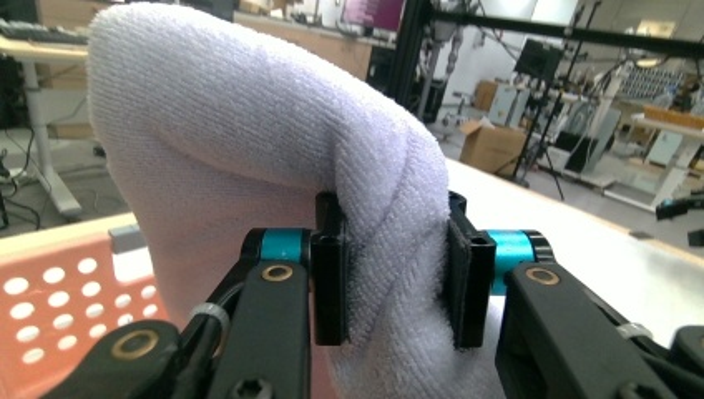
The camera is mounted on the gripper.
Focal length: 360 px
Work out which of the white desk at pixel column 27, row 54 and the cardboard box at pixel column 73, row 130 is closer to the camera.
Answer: the white desk
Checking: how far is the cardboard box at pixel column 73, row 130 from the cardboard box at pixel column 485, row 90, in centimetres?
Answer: roughly 408.0 centimeters
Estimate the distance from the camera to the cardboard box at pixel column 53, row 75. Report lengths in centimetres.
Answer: roughly 150.4 centimeters
